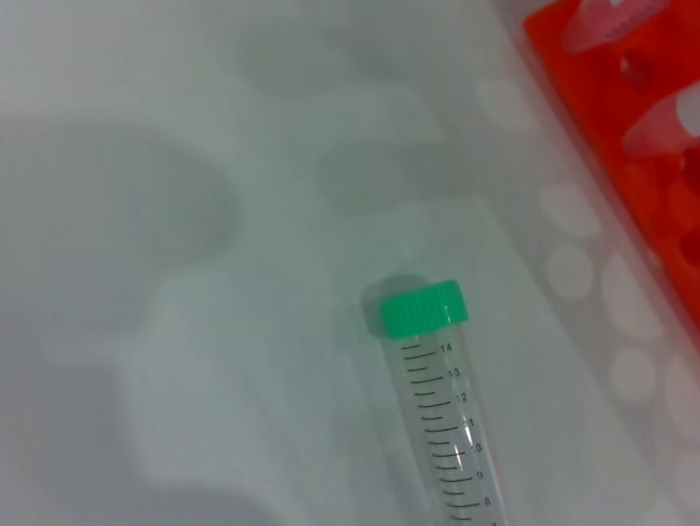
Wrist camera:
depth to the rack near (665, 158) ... 8 inches
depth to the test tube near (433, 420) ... 7 inches
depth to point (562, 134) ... 9 inches
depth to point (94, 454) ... 6 inches
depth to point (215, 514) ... 6 inches
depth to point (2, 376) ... 6 inches
